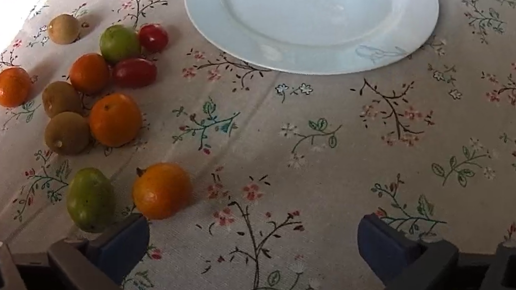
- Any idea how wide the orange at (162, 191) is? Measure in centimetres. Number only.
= 3.1
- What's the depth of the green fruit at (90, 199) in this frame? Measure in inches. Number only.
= 6.9
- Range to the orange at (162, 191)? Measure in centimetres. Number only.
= 17.4
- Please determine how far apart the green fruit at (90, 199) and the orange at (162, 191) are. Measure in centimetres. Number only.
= 4.0
